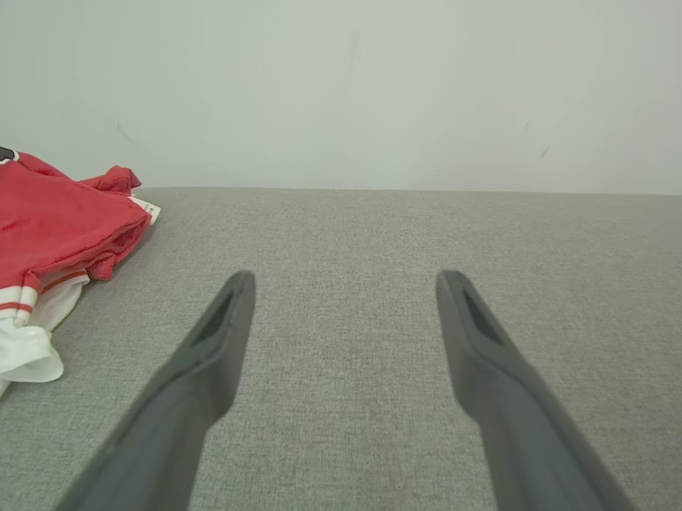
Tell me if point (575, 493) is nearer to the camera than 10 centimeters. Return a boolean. true
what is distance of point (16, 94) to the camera 60.0 centimeters
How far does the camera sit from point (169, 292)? 30.1 centimeters
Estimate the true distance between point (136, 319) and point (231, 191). 23.0 centimeters
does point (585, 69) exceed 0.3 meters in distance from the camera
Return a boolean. true
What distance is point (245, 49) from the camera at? 57.1 centimeters
